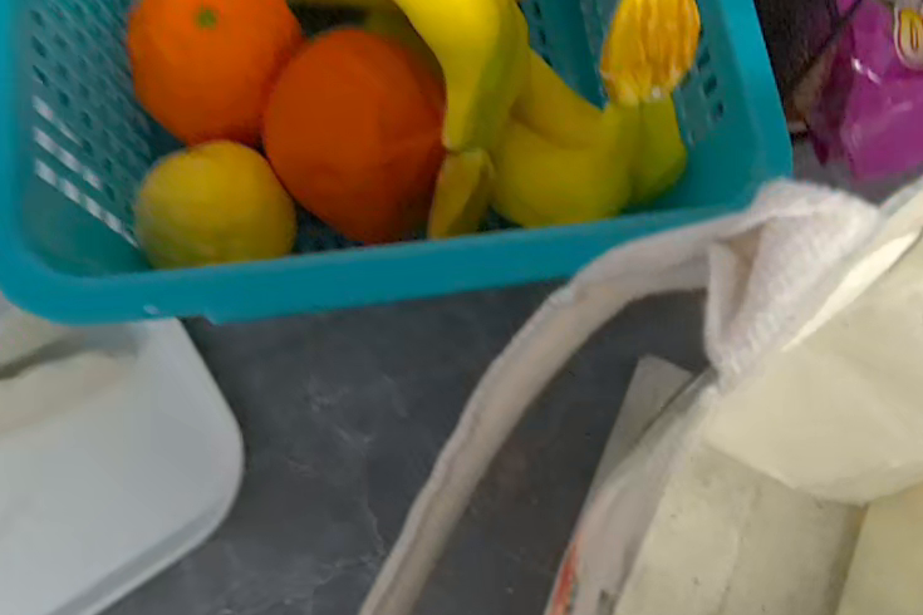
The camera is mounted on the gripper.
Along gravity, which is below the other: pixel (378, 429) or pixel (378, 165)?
Pixel (378, 429)
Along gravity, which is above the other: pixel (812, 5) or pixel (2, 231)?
Pixel (2, 231)
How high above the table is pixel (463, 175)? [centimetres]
6.4 cm
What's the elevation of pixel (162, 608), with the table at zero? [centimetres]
0.0 cm
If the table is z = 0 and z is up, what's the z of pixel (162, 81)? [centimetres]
5.0 cm
